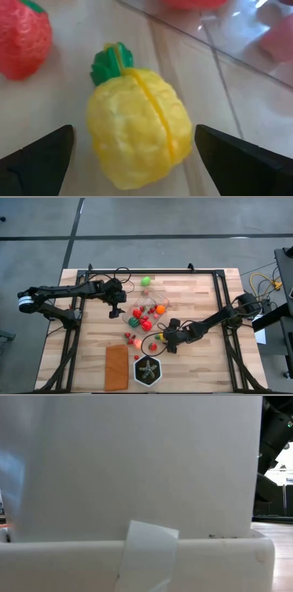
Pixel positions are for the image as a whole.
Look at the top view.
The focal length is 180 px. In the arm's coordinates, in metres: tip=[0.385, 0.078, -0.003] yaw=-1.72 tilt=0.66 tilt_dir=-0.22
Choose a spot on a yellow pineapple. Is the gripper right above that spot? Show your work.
Yellow pineapple: pixel (136, 136)
Spot straight below the gripper: (140, 132)
Offset right in the picture ≈ -0.006 m
Offset up in the picture ≈ -0.006 m
Picture right, in the arm's axes = (cos(yaw), sin(yaw)) = (cos(-1.72), sin(-1.72)) = (-0.149, -0.989)
Picture up, in the arm's axes = (-sin(yaw), cos(yaw)) = (0.989, -0.149)
Move = offset right × picture right + offset up × picture up = -0.006 × (-0.149, -0.989) + (-0.006) × (0.989, -0.149) = (-0.005, 0.007) m
Target = tip + move = (0.385, 0.078) + (-0.005, 0.007) = (0.380, 0.085) m
Distance to move = √((-0.005)² + 0.007²) = 0.009 m
Lined up (within 0.02 m)? 0.009 < 0.02, so yes
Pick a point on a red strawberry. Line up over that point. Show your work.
Red strawberry: pixel (4, 37)
Spot straight below the gripper: (140, 132)
Offset right in the picture ≈ -0.068 m
Offset up in the picture ≈ 0.040 m
Picture right, in the arm's axes = (cos(yaw), sin(yaw)) = (cos(-1.72), sin(-1.72)) = (-0.149, -0.989)
Picture up, in the arm's axes = (-sin(yaw), cos(yaw)) = (0.989, -0.149)
Move = offset right × picture right + offset up × picture up = -0.068 × (-0.149, -0.989) + 0.040 × (0.989, -0.149) = (0.050, 0.061) m
Target = tip + move = (0.385, 0.078) + (0.050, 0.061) = (0.435, 0.139) m
Distance to move = √(0.050² + 0.061²) = 0.079 m
Already lined up (within 0.02 m)? 0.079 ≥ 0.02, so no
